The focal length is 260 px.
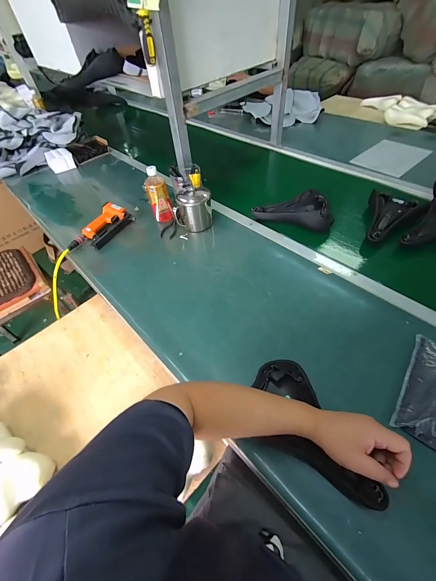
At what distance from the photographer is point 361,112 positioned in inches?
74.17

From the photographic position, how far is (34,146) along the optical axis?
1.303m

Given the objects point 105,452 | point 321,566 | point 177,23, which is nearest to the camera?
point 105,452

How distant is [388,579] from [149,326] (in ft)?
1.936

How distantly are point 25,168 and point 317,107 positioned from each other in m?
1.595

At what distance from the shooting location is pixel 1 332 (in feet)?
4.862

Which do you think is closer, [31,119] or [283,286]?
[283,286]

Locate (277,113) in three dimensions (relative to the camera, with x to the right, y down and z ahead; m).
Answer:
(0.269, -0.801, 1.166)

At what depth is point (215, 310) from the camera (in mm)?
673

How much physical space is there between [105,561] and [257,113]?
183.9 cm

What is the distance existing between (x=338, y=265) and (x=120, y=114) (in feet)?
7.871

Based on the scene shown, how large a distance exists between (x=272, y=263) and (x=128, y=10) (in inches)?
31.32

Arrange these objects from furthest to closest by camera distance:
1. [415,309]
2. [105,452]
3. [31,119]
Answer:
[31,119] > [415,309] > [105,452]

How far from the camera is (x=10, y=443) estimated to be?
71.1cm

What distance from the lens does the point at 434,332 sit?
58.5 centimetres

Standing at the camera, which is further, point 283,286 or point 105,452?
point 283,286

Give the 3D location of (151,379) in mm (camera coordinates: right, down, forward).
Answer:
(-226, 301, 874)

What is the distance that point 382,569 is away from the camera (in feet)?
1.230

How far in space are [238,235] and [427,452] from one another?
742mm

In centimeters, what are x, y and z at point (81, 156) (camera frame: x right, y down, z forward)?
(-70.1, -68.9, 131.1)

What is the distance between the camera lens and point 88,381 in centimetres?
89.1

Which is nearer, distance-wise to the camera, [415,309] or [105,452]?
[105,452]

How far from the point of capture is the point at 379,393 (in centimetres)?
51.4
